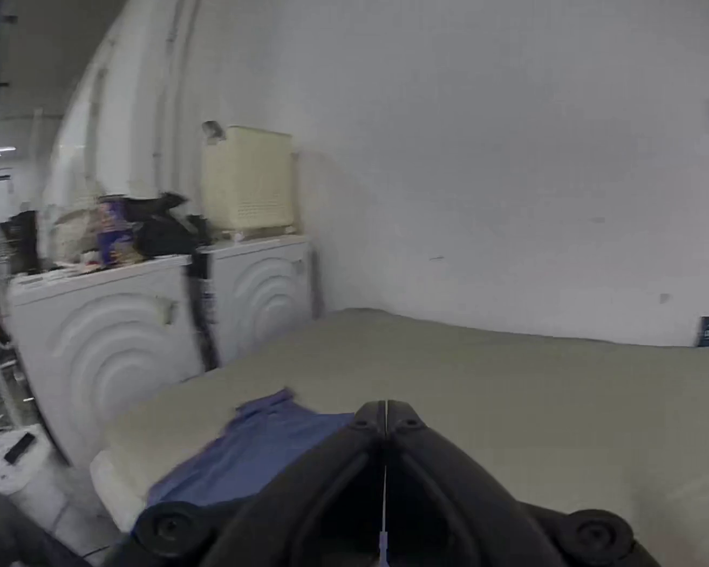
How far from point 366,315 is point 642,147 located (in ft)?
4.472

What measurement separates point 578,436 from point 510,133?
105.6 centimetres

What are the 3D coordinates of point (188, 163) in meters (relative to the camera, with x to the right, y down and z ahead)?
(-1.041, -0.725, 1.632)

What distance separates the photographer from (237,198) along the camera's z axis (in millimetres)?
1199

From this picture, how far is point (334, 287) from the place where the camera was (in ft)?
5.074

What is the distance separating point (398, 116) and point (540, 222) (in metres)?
0.748

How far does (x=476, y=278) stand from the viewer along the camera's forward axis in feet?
3.863

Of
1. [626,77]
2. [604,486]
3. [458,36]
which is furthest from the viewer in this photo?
[458,36]

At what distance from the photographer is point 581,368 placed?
74.7 centimetres

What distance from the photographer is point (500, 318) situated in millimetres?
1150

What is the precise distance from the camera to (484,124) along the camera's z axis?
1.027 metres

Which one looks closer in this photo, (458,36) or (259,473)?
(259,473)

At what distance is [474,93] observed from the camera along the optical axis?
101.4 cm

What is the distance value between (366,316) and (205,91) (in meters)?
1.746

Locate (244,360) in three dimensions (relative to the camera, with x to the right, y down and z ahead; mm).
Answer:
(-347, 239, 906)

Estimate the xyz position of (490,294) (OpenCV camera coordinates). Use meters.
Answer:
(0.547, 0.046, 1.158)

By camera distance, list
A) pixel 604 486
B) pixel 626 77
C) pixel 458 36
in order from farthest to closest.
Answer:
1. pixel 458 36
2. pixel 626 77
3. pixel 604 486

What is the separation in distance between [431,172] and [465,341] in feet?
2.274

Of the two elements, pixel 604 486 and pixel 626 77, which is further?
pixel 626 77

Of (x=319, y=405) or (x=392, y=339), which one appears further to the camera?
(x=392, y=339)

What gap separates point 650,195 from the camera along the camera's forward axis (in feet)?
2.448

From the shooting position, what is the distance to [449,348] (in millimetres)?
991

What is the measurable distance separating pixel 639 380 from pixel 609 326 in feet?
1.210
